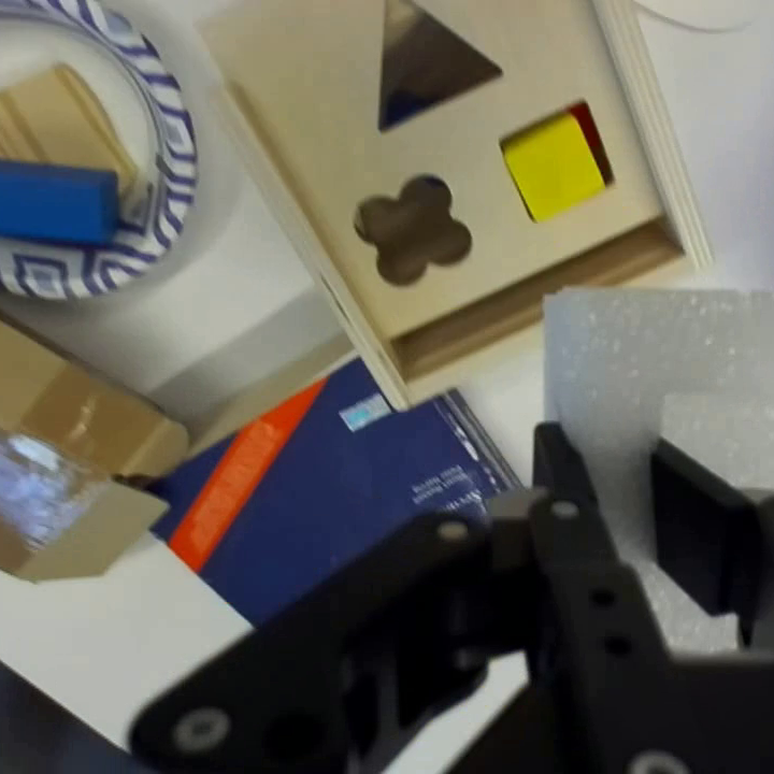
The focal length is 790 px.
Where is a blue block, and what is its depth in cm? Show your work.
Pixel: (46, 202)
Edges: (36, 238), (43, 165)
Size in pixels = √((43 − 36)² + (238 − 165)²) = 73 px
Actual size ≈ 3.4 cm
Depth = focal length × actual size ÷ size in pixels = 790 × 3.4 ÷ 73 = 36.8 cm
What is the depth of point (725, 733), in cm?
8.5
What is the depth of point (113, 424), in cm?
38.2
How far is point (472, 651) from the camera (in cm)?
12.3
